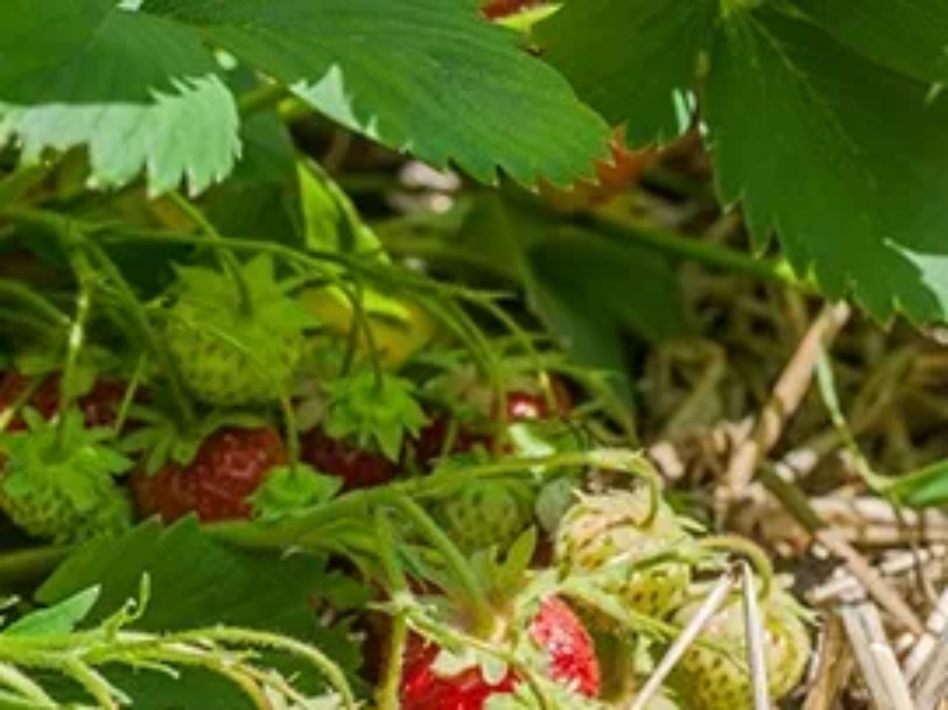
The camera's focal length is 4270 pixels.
distance from the unripe green strawberry at (236,334) to the surface at (365,522) is roughly 2.2 in
The distance between the camera and the unripe green strawberry at (236,334) comes out to 32.0 in.
The surface at (932,190) is at a depth of 33.4 in.
